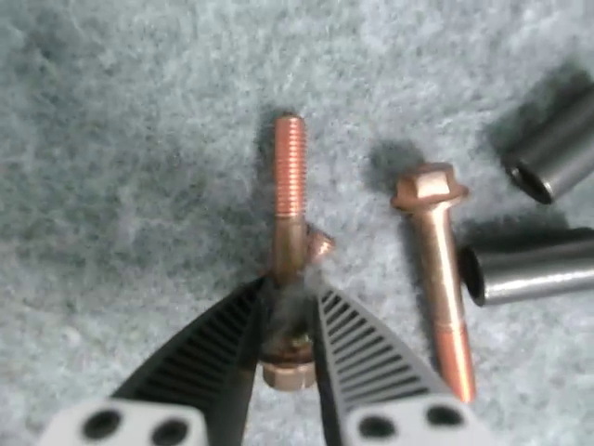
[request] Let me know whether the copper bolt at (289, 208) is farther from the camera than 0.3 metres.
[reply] No.
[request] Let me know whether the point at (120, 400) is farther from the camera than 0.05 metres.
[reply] Yes.
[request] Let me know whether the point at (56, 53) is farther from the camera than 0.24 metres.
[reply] No.
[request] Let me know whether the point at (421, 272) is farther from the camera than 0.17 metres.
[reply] No.
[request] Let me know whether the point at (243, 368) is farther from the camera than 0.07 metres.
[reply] Yes.
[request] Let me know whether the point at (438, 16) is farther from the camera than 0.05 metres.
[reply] Yes.
